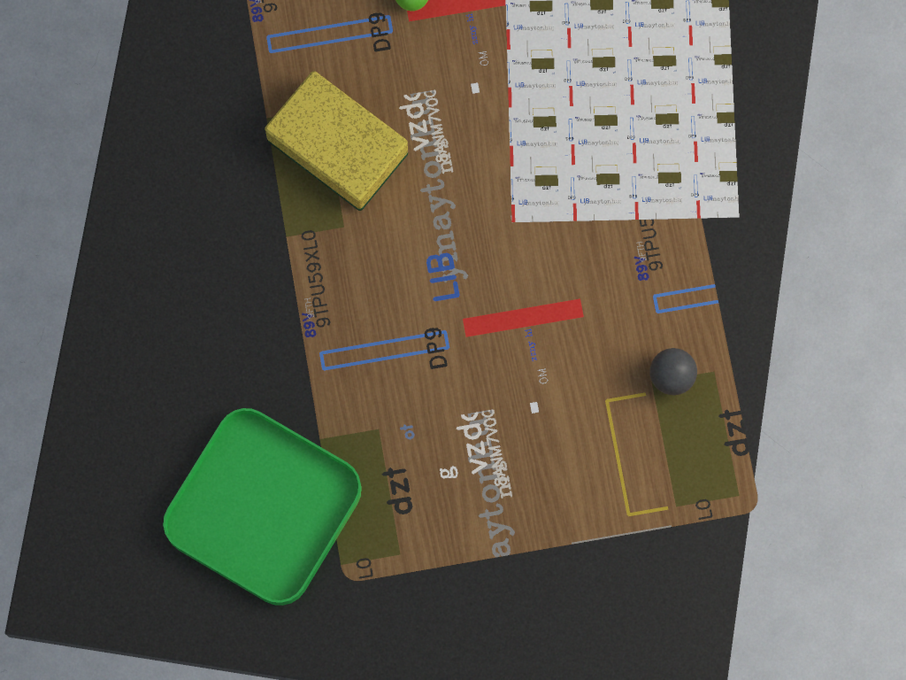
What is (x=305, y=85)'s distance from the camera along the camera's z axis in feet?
8.422

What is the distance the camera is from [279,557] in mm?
2497

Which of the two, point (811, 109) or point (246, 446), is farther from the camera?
point (811, 109)

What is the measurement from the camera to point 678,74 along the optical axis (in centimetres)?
260.6

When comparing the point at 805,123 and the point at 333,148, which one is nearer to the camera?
the point at 333,148

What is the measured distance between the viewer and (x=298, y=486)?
98.91 inches

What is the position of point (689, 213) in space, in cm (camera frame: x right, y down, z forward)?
(21.9, -11.7, 257.4)

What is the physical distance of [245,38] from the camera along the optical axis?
2617 mm

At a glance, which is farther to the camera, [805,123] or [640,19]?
[805,123]

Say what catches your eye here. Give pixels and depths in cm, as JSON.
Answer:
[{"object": "ball", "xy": [673, 371], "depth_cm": 249.5}]

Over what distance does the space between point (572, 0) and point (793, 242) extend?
786mm

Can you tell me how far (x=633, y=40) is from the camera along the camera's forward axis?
2614 mm

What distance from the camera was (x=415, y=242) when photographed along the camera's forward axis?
2569mm

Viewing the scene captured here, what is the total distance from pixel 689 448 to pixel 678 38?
39.2cm

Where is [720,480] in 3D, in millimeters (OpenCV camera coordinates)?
(242, 127, 2515)

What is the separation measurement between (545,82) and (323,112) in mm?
213

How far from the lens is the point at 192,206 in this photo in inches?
101.53

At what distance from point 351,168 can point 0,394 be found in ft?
2.909
